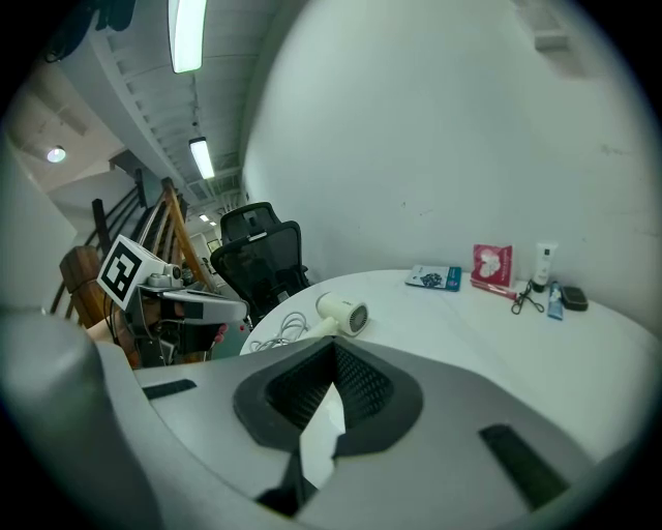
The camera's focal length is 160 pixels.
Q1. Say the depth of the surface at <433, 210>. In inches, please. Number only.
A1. 15.9

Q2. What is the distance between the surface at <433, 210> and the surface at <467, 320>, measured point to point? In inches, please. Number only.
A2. 12.3

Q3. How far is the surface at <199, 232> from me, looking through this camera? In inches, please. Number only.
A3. 142.5

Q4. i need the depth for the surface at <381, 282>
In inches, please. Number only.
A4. 19.4

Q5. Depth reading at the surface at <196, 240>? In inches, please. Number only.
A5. 139.5

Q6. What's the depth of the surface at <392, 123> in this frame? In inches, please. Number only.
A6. 14.6

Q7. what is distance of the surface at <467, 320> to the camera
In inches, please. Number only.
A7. 9.8

